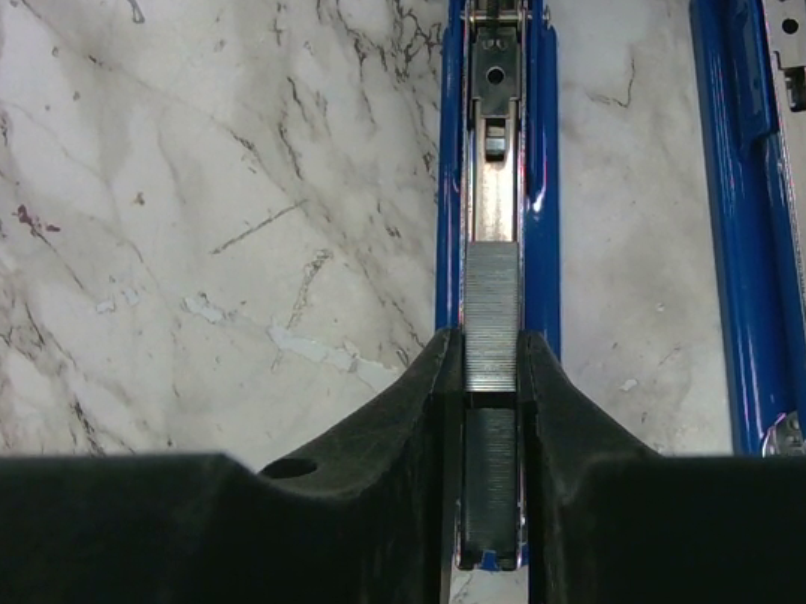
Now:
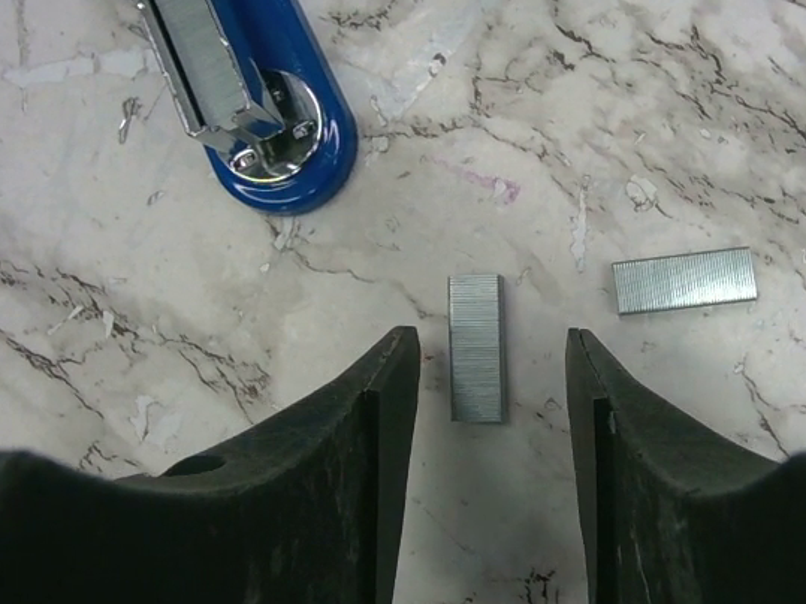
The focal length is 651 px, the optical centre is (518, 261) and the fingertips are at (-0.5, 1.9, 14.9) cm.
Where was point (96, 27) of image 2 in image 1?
[368, 332]
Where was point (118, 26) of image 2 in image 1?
[388, 342]
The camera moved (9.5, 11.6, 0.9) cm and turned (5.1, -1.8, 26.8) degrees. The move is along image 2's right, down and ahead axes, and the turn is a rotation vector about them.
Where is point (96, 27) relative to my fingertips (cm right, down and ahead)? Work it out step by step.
Same point in image 1: (368, 332)
Lens distortion: small
Without the rotation = (368, 332) rotated by (-5.1, 1.8, -26.8) degrees = (448, 445)
Shift in y = 445 − 27 = 418 px
Pixels from centre = 445 − 261 = 184 px
Depth = (focal length × move down − pixels from centre × move ahead) / shift = (651 × 11.6 − 184 × 0.9) / 418 = (7551.6 − 165.6) / 418 = 7386 / 418 = 17.7 cm
Right of the camera = (x − centre x) × depth / focal length = (96 − 518) × 17.7 / 651 = -11.5 cm
Down from the camera = (y − centre y) × depth / focal length = (27 − 261) × 17.7 / 651 = -6.4 cm
From the fingertips = (right, down, depth) − fingertips = (-11.5, -6.4, 17.7) − (-0.5, 1.9, 14.9) = (-11.0, -8.3, 2.8) cm
Between the fingers? no
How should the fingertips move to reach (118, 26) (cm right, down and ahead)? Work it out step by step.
Same point in image 1: (388, 342)
Lens distortion: small
Without the rotation = (388, 342) rotated by (-5.1, 1.8, -26.8) degrees = (471, 445)
Shift in y = 445 − 26 = 419 px
Pixels from centre = 445 − 261 = 184 px
Depth = (focal length × move down − pixels from centre × move ahead) / shift = (651 × 11.6 − 184 × 0.9) / 419 = (7551.6 − 165.6) / 419 = 7386 / 419 = 17.6 cm
Right of the camera = (x − centre x) × depth / focal length = (118 − 518) × 17.6 / 651 = -10.8 cm
Down from the camera = (y − centre y) × depth / focal length = (26 − 261) × 17.6 / 651 = -6.4 cm
From the fingertips = (right, down, depth) − fingertips = (-10.8, -6.4, 17.6) − (-0.5, 1.9, 14.9) = (-10.3, -8.3, 2.7) cm
Between the fingers? no
